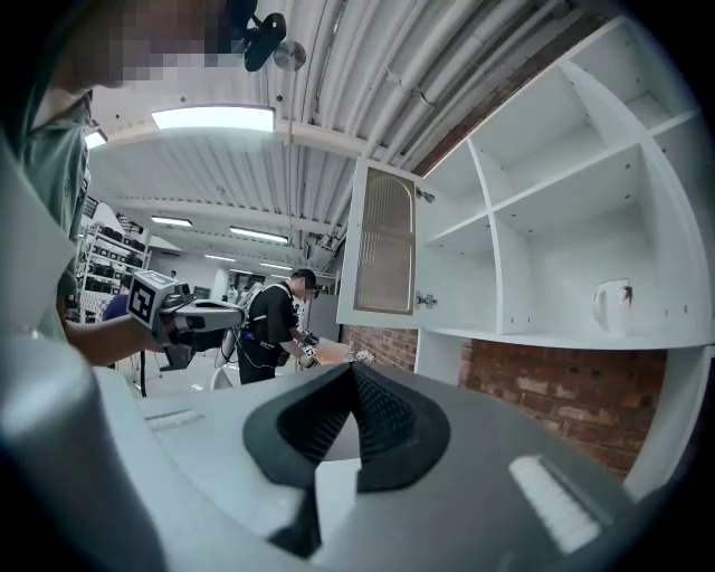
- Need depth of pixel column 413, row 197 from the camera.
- 640 millimeters from the camera.
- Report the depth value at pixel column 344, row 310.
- 513 millimeters or so.
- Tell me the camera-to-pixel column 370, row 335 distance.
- Approximately 1696 millimeters.
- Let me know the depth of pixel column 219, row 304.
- It's roughly 256 millimeters from the lens.
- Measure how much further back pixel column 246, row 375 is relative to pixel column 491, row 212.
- 820 millimeters farther.
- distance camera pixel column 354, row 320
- It's roughly 516 millimeters from the lens.
